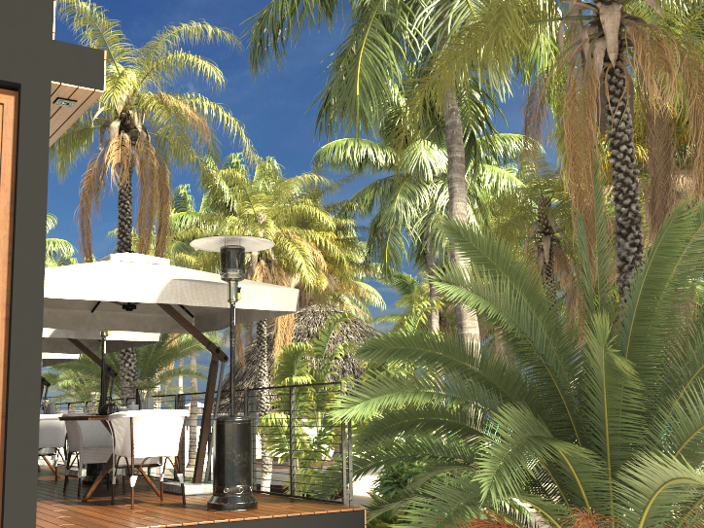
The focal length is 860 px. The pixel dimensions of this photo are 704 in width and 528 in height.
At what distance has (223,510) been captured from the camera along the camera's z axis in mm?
6564

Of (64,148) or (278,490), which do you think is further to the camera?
(278,490)

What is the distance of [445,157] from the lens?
30.3 meters

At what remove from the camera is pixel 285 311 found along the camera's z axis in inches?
320

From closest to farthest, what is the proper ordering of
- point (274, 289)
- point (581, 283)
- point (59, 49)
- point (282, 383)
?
point (59, 49), point (274, 289), point (581, 283), point (282, 383)

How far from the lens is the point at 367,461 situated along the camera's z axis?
7644 millimetres

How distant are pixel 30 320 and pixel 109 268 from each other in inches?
75.3

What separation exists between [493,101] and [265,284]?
436 inches

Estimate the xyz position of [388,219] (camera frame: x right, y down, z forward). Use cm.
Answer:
(128, -157, 3042)

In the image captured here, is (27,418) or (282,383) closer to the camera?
(27,418)

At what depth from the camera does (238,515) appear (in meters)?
6.27

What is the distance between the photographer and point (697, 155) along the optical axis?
9.47 meters

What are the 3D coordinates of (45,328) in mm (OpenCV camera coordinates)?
(-3551, 743, 9886)

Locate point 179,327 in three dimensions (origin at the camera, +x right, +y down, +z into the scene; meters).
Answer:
(-1.97, 0.72, 9.76)

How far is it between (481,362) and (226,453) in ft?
9.08

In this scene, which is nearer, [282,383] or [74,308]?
[74,308]

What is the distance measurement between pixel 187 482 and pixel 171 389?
17059 mm

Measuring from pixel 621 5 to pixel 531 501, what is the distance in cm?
657

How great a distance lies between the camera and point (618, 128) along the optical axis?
10308 millimetres

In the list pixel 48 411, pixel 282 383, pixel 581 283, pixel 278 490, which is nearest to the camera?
pixel 581 283

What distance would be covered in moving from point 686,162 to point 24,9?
61.0 ft

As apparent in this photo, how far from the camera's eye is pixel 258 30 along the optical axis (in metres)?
16.1

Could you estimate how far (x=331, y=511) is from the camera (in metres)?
6.51
